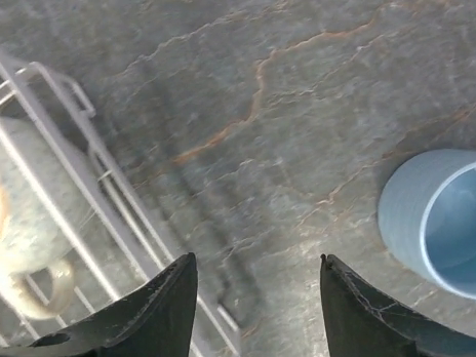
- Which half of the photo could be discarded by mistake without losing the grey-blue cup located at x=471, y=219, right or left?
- Left.
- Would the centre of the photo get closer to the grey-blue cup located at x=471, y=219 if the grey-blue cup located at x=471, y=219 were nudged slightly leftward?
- Yes.
